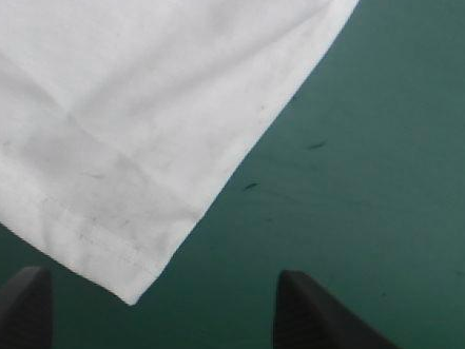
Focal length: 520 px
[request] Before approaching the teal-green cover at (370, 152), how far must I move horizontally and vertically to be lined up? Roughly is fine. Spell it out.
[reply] Right: nine centimetres / up: zero centimetres
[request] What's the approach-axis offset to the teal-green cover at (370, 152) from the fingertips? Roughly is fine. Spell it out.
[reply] Ten centimetres
